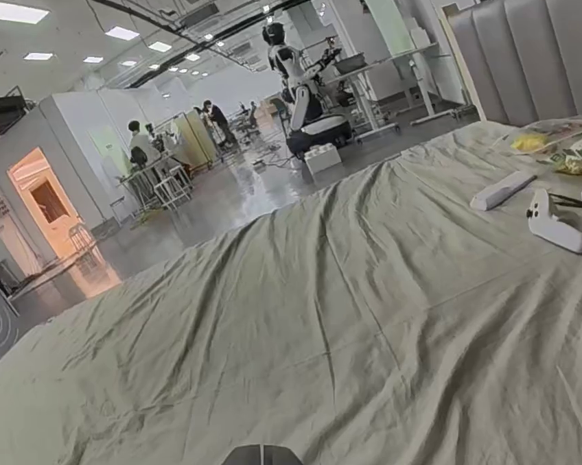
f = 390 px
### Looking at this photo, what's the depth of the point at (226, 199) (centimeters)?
460.2 cm

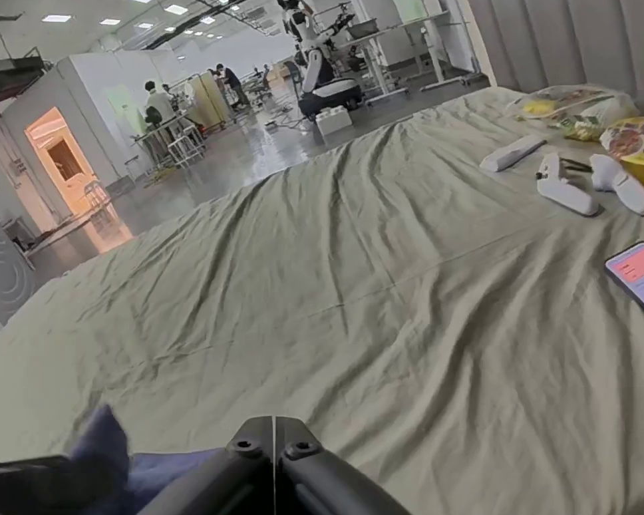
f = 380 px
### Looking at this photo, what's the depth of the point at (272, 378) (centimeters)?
43.6 cm

